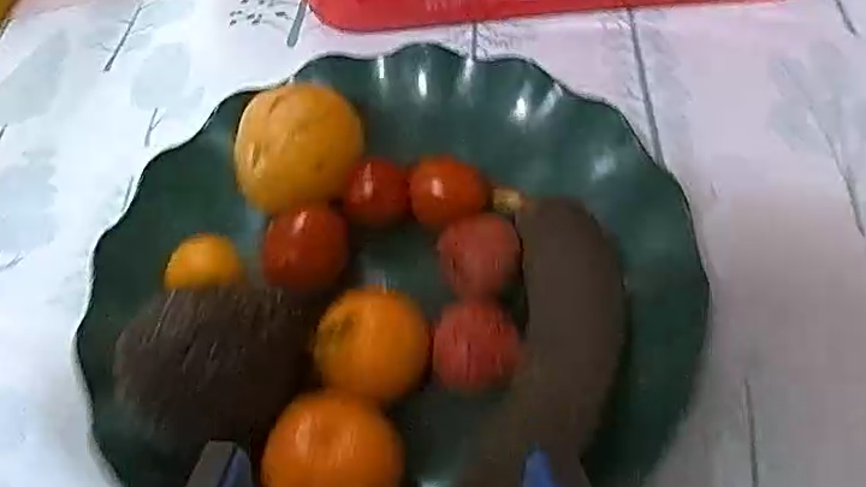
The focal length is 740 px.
### To slide the small red fruit seen at x=307, y=242 away from the rough red round fruit seen at x=474, y=345, which way should I push it, left or right, from the camera's view?
left

### If you swept your eyes down from the top edge of the picture, which of the small red fruit seen at x=307, y=242 or the rough red round fruit seen at x=474, y=345 would you come to first?
the small red fruit

### If every pixel's x is replaced by image width minus x, does the small red fruit seen at x=307, y=242 then sit to the right or left of the rough red round fruit seen at x=474, y=345?
right

### Tearing strips off a print of this image starting at its bottom, which of the small red fruit seen at x=307, y=242 or the rough red round fruit seen at x=474, y=345 is torn away first?
the rough red round fruit

